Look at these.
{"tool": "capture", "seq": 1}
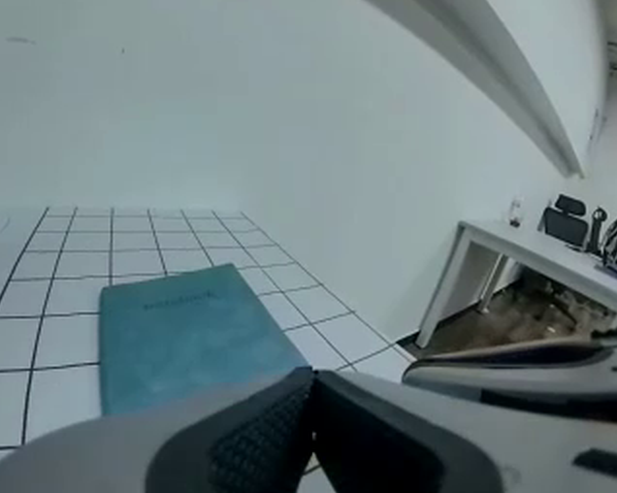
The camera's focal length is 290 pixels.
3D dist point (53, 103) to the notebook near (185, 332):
457 mm
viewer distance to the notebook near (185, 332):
238 mm
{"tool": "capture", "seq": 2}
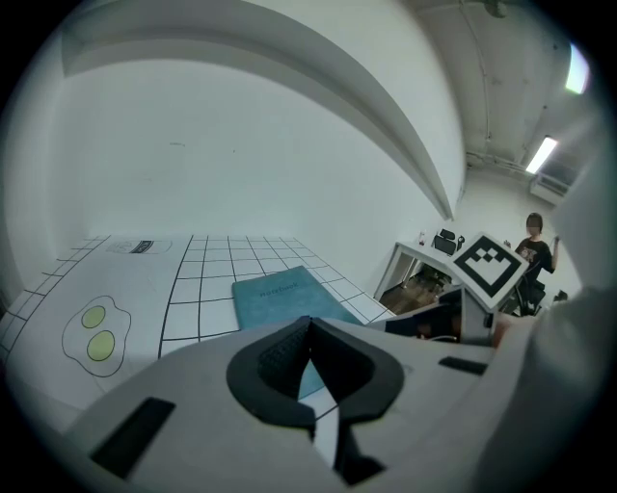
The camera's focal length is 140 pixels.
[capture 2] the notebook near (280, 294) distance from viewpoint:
239 mm
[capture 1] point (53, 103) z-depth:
361 mm
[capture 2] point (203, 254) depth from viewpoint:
328 mm
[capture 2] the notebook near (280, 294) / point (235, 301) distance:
76 mm
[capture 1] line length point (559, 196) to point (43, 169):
3737 mm
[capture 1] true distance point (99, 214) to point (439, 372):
554 mm
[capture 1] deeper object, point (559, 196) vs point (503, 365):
point (559, 196)
